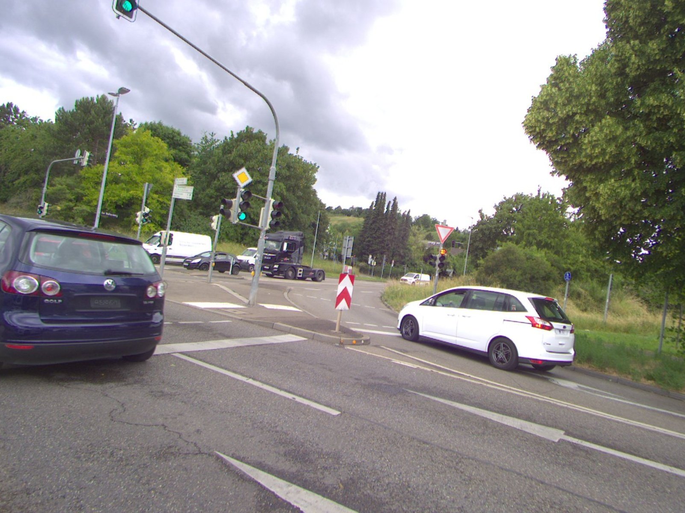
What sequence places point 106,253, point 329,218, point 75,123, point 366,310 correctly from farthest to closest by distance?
point 329,218 → point 75,123 → point 366,310 → point 106,253

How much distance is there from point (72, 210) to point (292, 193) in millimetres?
29275

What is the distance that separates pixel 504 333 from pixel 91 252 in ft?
23.8

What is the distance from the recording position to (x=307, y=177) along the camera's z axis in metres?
61.5

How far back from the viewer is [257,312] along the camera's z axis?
11435mm

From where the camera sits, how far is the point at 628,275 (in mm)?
11669

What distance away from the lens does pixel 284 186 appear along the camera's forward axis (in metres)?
61.1

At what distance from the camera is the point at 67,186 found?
151ft

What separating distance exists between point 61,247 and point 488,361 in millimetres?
8203

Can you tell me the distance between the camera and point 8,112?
58.9 metres

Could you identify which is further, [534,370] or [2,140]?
[2,140]

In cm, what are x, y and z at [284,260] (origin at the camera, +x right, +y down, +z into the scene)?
(-449, 33, 3326)

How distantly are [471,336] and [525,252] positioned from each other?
25151 mm

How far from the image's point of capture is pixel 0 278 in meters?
4.01

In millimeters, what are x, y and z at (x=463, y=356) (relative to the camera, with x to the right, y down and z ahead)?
(2794, 2219, 9506)

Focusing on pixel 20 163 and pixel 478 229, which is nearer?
pixel 478 229

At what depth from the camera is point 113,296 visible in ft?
13.5

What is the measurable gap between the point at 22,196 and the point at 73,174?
7769 millimetres

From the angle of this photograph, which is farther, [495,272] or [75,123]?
[75,123]

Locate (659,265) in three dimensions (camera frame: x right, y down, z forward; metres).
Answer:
(8.52, 0.23, 10.80)

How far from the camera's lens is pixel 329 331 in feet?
29.7

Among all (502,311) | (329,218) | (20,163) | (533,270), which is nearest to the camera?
(502,311)

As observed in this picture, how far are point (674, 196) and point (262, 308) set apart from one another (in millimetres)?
11118
